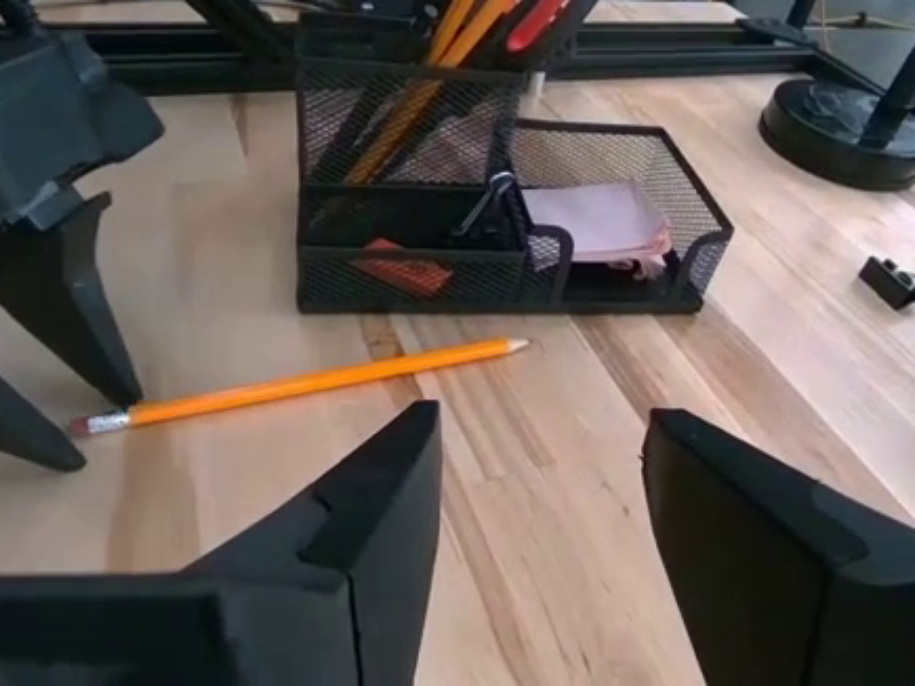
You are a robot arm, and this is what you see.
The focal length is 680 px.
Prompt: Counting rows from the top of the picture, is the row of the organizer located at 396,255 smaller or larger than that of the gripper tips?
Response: Smaller.

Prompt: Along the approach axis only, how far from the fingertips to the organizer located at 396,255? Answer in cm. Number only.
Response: 19.5

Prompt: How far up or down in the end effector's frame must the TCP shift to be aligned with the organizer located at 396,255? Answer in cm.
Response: down: 2.9

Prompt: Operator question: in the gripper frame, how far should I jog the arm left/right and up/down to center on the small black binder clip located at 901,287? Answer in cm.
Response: right: 22.8, then down: 7.0

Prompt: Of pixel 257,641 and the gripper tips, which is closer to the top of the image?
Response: The gripper tips.

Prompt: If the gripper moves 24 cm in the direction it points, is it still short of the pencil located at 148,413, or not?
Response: No.

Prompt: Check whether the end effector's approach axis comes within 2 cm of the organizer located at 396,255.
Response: No.

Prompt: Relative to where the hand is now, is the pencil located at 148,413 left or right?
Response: left

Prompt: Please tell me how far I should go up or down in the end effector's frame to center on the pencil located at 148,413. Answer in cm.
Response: down: 7.3

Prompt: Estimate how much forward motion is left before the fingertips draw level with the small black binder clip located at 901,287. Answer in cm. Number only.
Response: 27.5

